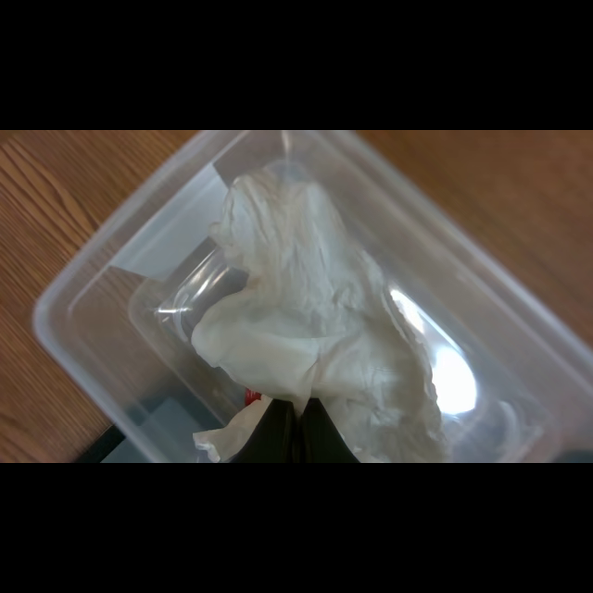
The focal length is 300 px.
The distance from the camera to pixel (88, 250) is 26.2 centimeters.
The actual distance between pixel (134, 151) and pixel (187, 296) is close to 14.0 centimeters.
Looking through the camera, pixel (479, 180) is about 26.6 centimeters away.
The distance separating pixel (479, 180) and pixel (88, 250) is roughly 35.2 centimeters.
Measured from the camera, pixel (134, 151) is 26.7 centimeters away.
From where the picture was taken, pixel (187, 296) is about 25.7 centimeters away.
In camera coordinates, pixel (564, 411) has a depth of 25.0 centimeters.
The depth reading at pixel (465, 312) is 25.7 centimeters.
